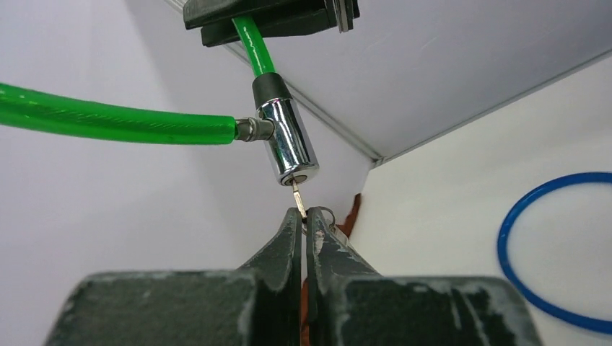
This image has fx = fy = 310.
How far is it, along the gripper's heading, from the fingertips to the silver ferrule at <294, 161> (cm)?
1.5

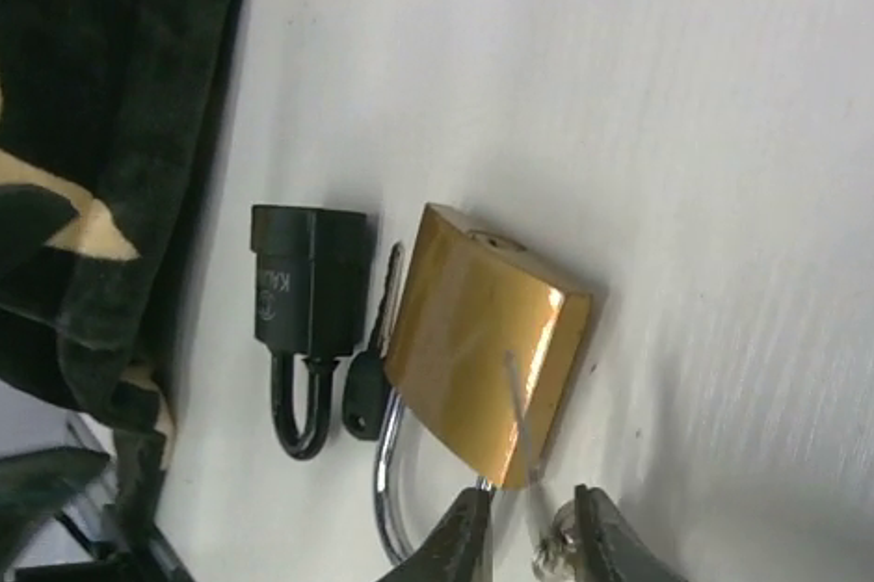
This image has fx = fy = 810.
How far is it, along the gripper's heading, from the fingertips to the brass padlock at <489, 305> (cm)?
5.5

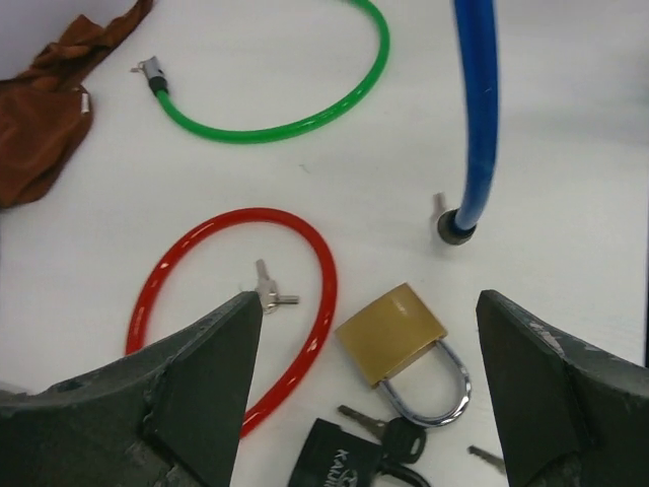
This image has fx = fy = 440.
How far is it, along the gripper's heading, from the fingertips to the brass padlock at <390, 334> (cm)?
6.8

